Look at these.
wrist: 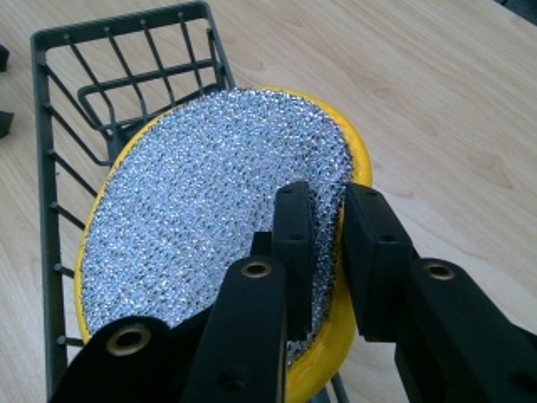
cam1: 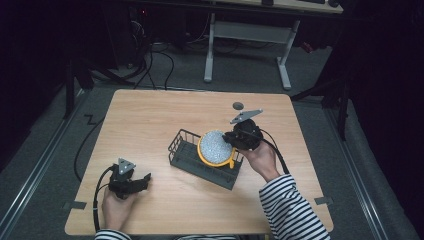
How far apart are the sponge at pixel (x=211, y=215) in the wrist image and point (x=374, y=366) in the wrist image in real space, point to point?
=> about 14.5 centimetres
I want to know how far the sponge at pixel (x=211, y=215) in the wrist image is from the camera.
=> about 13.7 centimetres
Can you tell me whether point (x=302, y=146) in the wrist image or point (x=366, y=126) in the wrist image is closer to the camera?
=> point (x=302, y=146) in the wrist image
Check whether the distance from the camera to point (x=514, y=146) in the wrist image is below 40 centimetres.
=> yes
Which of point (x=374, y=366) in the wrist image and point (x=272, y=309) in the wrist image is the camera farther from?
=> point (x=374, y=366) in the wrist image
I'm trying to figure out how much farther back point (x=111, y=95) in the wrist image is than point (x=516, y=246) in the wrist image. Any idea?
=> about 7.0 centimetres
